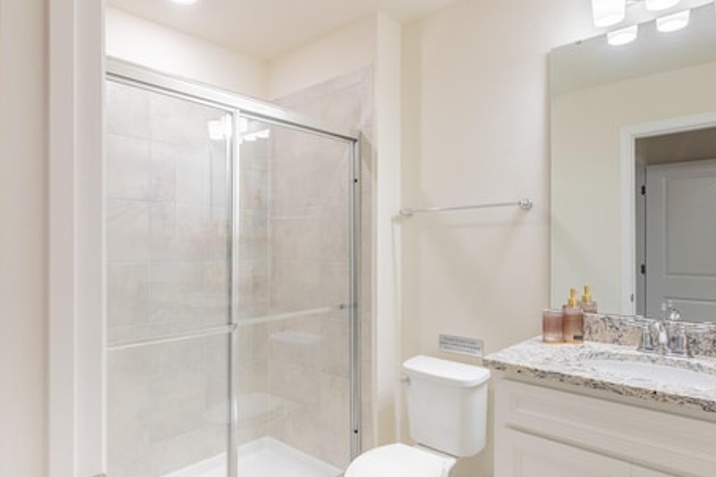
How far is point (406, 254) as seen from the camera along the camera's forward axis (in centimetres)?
239

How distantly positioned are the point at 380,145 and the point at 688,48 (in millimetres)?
1251

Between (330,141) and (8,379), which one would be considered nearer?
(8,379)

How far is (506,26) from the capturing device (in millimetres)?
2043

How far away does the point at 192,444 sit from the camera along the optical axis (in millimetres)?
2357

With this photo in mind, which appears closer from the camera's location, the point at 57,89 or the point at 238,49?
the point at 57,89

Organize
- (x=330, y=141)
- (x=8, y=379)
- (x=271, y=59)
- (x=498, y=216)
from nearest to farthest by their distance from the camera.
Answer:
(x=8, y=379) < (x=498, y=216) < (x=330, y=141) < (x=271, y=59)

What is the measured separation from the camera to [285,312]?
2509mm

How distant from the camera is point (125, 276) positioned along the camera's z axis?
2.15 metres

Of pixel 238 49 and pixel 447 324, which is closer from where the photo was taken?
pixel 447 324

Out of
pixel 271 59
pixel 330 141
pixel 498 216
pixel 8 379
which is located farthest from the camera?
pixel 271 59

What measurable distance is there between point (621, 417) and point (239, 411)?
182cm

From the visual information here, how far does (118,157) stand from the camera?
84.5 inches

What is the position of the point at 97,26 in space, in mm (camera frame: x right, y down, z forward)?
(-356, -289, 633)

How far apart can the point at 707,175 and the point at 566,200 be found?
450mm

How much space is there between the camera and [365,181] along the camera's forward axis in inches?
93.5

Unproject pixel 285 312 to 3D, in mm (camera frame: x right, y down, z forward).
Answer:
(-399, 414, 2509)

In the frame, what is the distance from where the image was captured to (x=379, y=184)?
2.31 m

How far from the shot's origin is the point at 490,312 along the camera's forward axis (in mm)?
2052

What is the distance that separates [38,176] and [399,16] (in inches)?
85.3

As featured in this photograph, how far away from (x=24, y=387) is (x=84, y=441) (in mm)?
111

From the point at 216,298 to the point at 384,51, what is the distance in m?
1.48

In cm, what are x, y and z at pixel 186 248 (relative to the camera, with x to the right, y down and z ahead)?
(-85, 5, 226)
